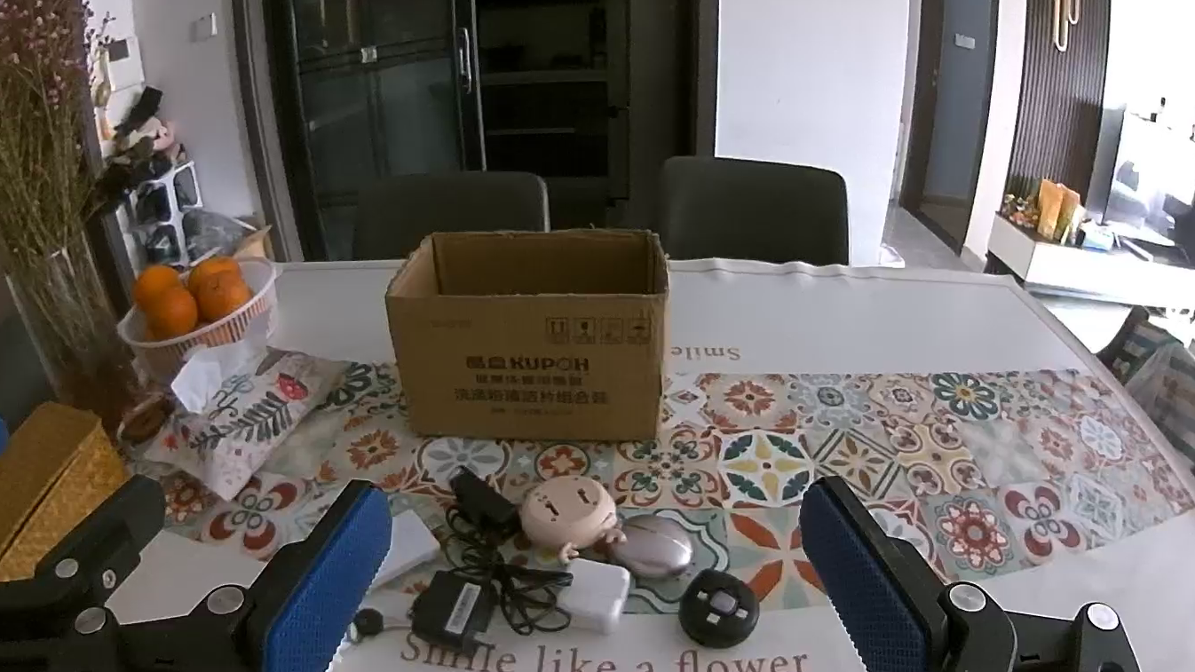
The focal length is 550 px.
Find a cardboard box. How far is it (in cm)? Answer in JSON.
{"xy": [518, 336], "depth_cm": 43.3}
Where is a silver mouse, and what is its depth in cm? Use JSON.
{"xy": [656, 549], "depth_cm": 36.4}
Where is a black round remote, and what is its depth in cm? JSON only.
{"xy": [720, 604], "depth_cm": 32.0}
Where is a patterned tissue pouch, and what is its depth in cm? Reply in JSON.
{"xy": [222, 444], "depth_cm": 41.2}
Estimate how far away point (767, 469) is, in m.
0.459
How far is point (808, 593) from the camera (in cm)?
34.7
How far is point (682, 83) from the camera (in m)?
1.633
